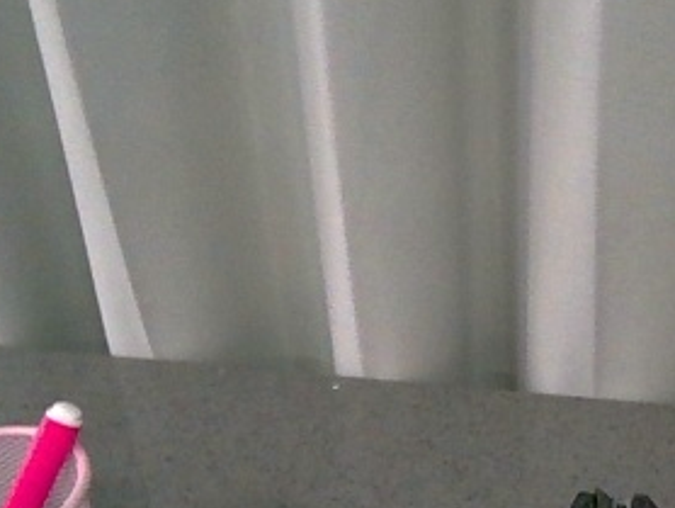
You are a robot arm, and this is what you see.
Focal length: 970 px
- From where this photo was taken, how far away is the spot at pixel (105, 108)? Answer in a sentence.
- The spot at pixel (105, 108) sits about 60.8 cm away.
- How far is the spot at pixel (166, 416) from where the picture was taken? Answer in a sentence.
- The depth is 64.3 cm.
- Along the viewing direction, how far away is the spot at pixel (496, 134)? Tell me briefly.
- Depth: 59.5 cm.
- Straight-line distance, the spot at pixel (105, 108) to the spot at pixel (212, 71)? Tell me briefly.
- Somewhere around 6.8 cm.
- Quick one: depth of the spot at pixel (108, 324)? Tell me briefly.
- About 70.8 cm.
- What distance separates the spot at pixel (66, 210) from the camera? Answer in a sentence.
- I'd say 72.1 cm.
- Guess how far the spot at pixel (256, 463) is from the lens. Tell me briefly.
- Close to 58.6 cm.
